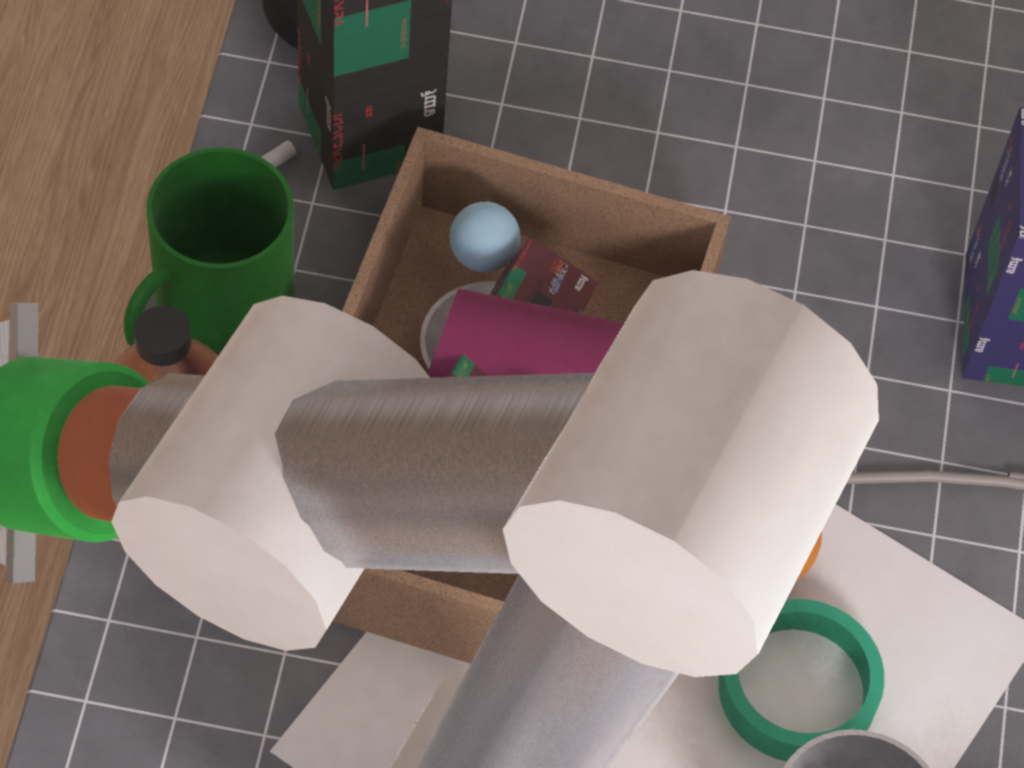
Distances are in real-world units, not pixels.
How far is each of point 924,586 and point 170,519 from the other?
622mm

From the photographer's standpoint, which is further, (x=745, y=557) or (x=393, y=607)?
(x=393, y=607)

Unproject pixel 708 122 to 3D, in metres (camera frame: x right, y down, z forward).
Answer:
(0.129, -0.171, 1.768)

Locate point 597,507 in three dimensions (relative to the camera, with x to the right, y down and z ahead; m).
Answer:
(0.030, 0.044, 0.952)

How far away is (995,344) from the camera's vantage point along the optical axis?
5.382 ft

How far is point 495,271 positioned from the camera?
169.3 centimetres

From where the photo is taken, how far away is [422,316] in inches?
65.86

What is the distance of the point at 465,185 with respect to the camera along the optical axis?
168.2 centimetres

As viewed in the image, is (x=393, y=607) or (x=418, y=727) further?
(x=393, y=607)

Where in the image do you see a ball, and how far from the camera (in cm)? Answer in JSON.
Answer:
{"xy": [484, 237], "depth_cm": 161.9}

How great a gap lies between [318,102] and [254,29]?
4.84 inches

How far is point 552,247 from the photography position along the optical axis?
5.594 ft

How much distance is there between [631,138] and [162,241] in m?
0.350

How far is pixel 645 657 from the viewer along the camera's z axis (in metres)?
1.026

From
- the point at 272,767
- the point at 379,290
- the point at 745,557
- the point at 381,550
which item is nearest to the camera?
the point at 745,557

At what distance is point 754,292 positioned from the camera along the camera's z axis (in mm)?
999

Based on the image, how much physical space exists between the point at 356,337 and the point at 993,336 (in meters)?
0.606

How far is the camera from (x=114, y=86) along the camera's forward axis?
8.751ft
